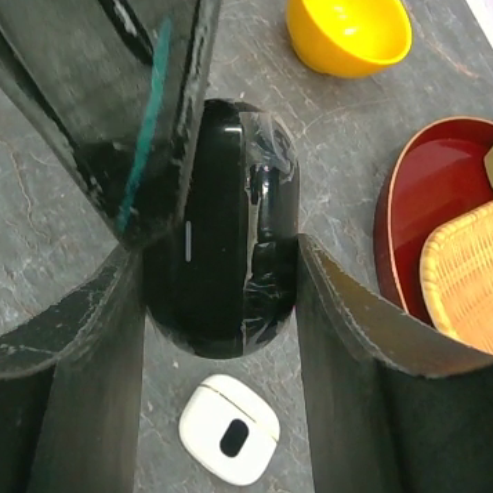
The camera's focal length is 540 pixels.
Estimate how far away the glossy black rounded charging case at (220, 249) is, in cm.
13.7
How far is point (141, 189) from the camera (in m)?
0.10
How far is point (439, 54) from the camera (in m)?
0.56
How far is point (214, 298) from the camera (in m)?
0.13
